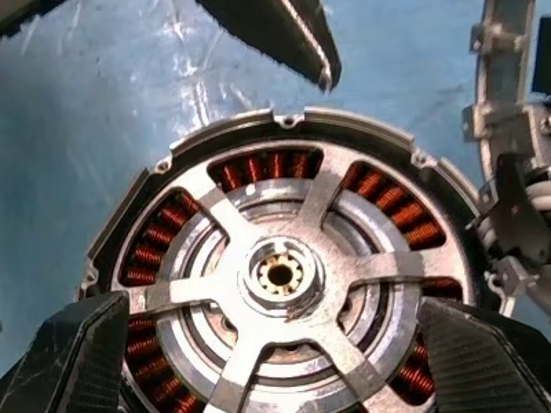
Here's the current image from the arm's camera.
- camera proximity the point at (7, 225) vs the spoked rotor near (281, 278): spoked rotor near (281, 278)
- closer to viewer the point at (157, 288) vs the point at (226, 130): point at (157, 288)
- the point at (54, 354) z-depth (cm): 7.1
